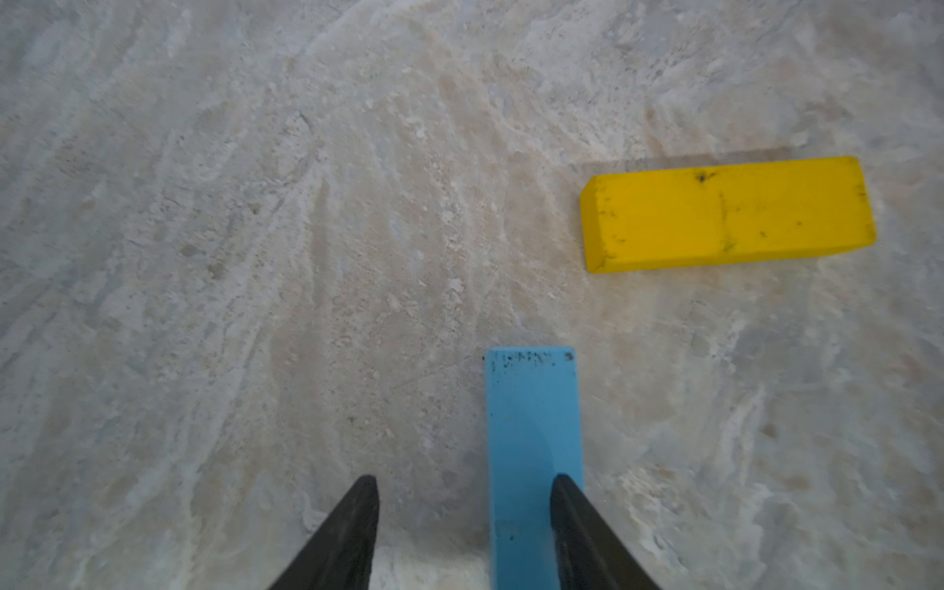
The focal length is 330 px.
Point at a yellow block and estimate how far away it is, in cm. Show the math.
Location: (778, 210)
Opposite edges: (724, 166), (731, 262)
Size in the image = sqrt((731 - 724)**2 + (262 - 166)**2) = 96 px
Real size ~ 3.1 cm
Distance from the camera = focal length * real size / size in the image = 330 * 3.1 / 96 = 10.7 cm
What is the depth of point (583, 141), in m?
0.130
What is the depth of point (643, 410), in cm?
11.6
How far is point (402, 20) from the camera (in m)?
0.138
